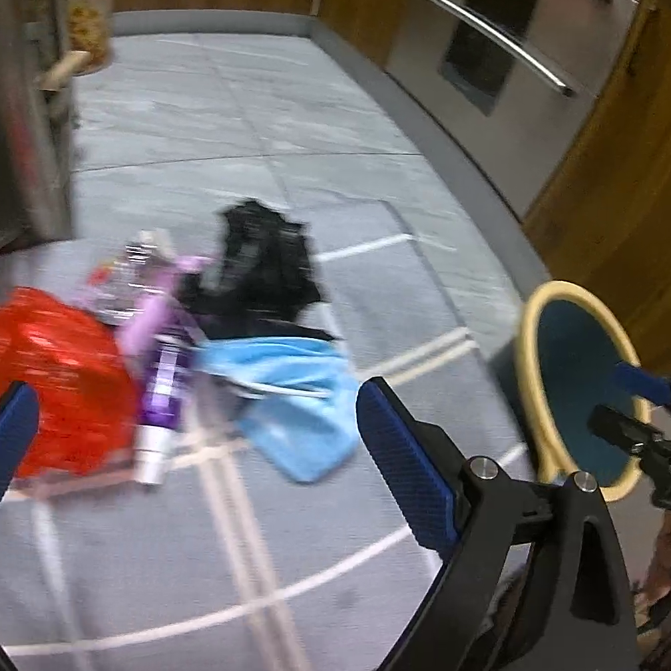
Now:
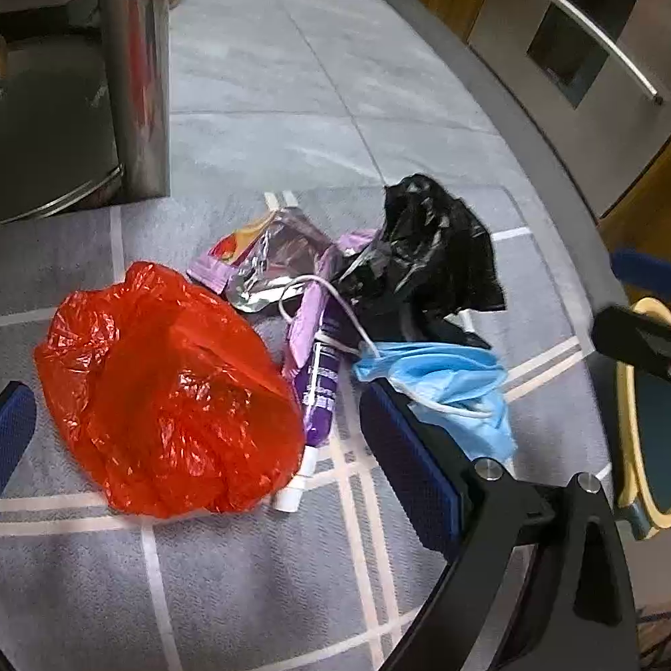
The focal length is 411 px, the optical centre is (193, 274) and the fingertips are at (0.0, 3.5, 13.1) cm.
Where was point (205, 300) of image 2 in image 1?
[68, 313]
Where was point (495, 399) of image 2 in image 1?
[336, 382]
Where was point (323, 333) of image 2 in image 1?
[169, 336]
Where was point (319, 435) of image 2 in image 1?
[176, 420]
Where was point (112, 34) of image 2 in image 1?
out of view
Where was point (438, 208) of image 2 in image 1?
[252, 224]
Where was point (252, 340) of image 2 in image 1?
[103, 343]
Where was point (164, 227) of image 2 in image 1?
[55, 264]
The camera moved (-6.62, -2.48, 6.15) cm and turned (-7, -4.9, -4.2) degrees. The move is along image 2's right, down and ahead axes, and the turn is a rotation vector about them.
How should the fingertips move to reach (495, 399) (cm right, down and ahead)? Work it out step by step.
In image 1: (336, 382)
Lens distortion: too large to triangulate
Estimated depth ≈ 20.1 cm
Right of the camera ≈ 19.3 cm
Down from the camera ≈ 8.0 cm
From the fingertips = (right, down, depth) - fingertips = (19.3, 8.0, 20.1) - (0.0, 3.5, 13.1) = (19.3, 4.5, 7.0) cm
Between the fingers? no
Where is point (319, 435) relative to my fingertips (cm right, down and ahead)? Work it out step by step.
In image 1: (176, 420)
Lens distortion: too large to triangulate
Estimated depth ≈ 19.7 cm
Right of the camera ≈ 6.6 cm
Down from the camera ≈ 8.5 cm
From the fingertips = (right, down, depth) - fingertips = (6.6, 8.5, 19.7) - (0.0, 3.5, 13.1) = (6.6, 5.0, 6.6) cm
Between the fingers? no
